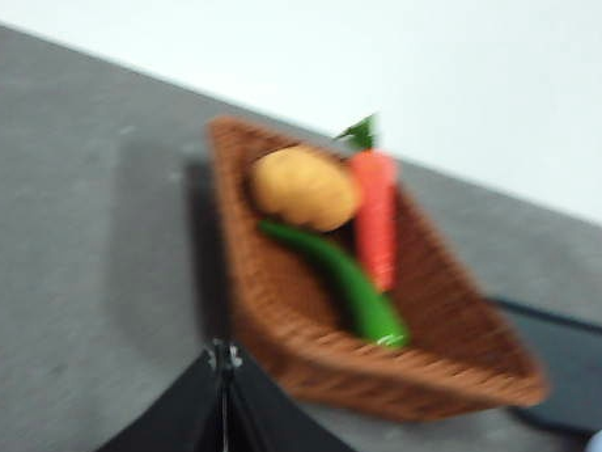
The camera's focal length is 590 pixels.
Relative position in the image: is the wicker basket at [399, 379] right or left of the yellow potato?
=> right
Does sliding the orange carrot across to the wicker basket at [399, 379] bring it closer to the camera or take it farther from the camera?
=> closer
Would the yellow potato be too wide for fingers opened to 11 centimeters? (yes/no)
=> no
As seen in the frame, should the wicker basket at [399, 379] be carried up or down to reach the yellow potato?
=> up
